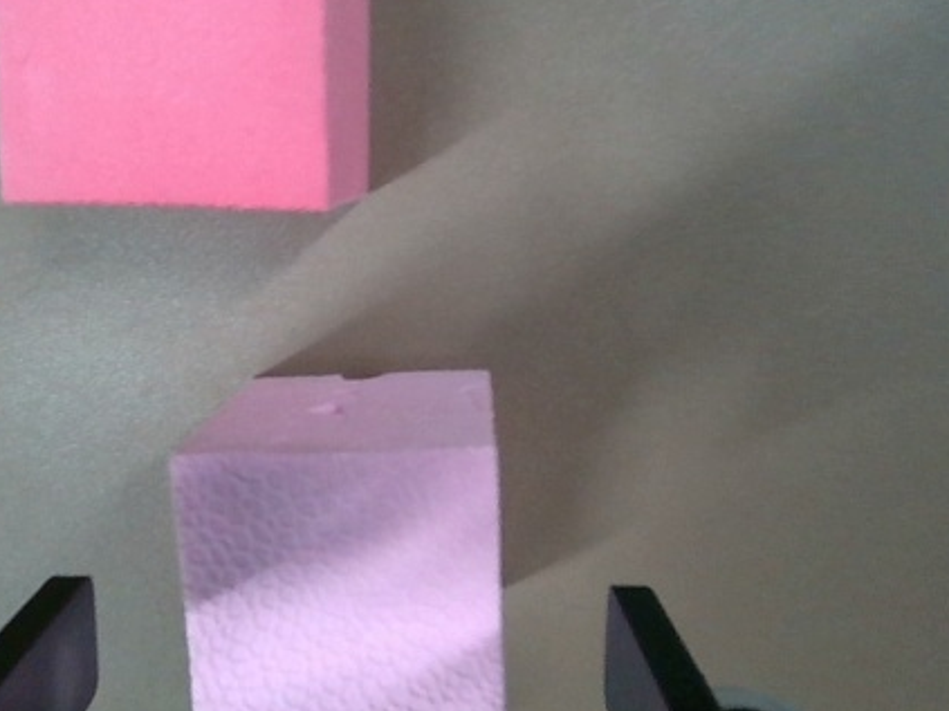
Check whether the pinkish-red block at (173, 30) lies right of the TCP.
No.

So how far away from us is the pinkish-red block at (173, 30) in this picture?
149 mm.

Up or down, in the image from the gripper's camera, to point the fingers at the pinkish-red block at (173, 30)?
Up.

